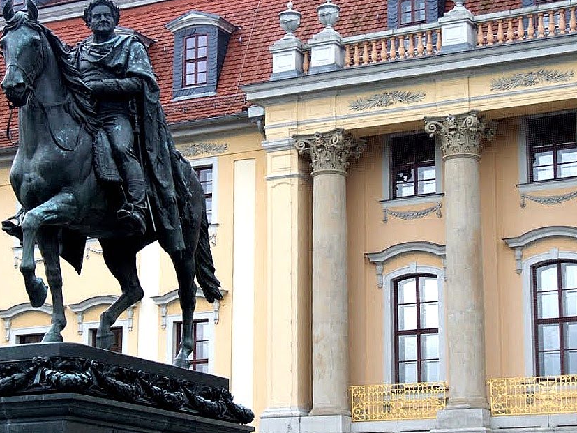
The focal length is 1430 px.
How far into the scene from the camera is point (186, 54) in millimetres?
31517

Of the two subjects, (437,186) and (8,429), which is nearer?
(8,429)

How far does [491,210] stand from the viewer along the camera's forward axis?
27.5 m

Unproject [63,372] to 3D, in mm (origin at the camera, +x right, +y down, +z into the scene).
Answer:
(-1390, 964, 8783)

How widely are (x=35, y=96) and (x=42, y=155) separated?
1.35 feet

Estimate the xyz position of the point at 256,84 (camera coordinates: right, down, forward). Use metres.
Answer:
(-0.64, -2.63, 28.27)

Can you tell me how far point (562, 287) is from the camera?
26.5m

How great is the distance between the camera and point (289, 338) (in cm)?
2744

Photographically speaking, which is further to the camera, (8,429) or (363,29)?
(363,29)

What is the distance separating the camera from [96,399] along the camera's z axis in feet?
29.1

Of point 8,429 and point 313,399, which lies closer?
point 8,429

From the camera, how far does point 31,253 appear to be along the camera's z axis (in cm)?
967

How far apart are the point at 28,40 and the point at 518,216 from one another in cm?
1865

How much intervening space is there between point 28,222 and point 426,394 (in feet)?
58.3

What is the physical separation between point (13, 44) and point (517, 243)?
60.6 ft

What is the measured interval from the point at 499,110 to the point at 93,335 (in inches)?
385

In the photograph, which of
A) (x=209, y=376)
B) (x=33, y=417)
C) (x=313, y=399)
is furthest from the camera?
(x=313, y=399)

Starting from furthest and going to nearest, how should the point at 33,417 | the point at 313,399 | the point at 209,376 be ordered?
the point at 313,399 > the point at 209,376 > the point at 33,417

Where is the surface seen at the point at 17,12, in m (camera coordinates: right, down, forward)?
(-1.87, -1.41, 9.83)

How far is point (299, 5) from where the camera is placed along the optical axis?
31.2 metres

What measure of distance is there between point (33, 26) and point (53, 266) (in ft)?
5.50

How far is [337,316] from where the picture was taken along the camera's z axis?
27077 mm

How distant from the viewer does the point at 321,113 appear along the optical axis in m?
28.2
